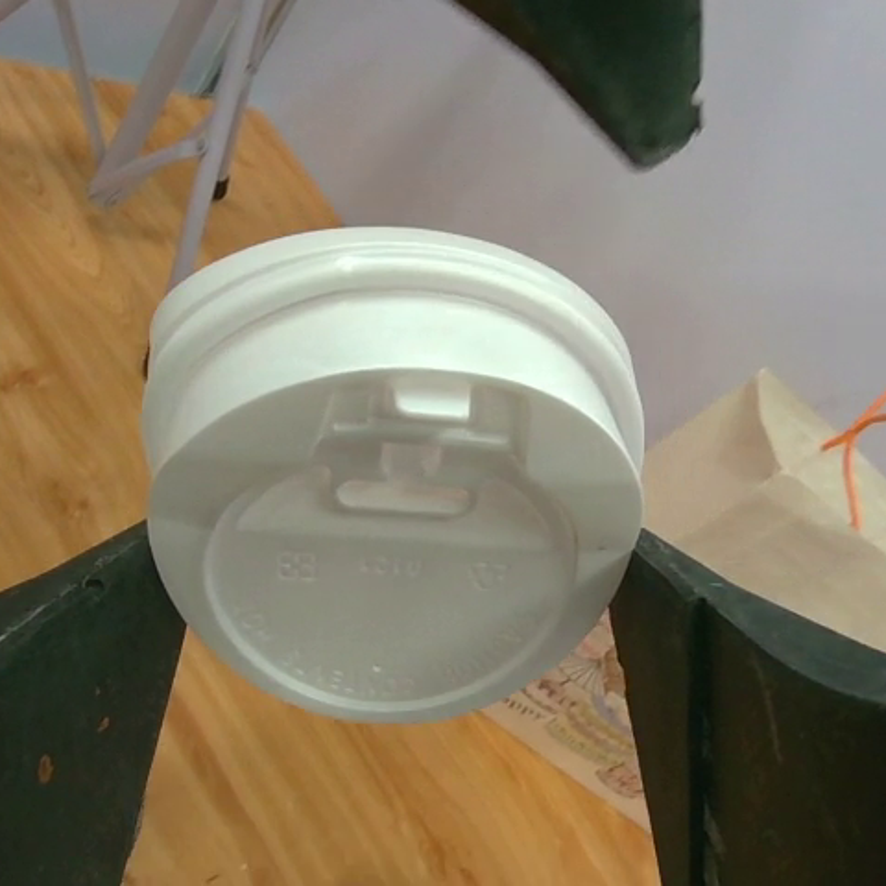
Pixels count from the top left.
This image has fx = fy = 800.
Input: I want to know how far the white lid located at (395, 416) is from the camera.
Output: 10.0 centimeters, roughly.
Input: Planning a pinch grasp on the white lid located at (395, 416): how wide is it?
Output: Just about 6.6 centimeters.
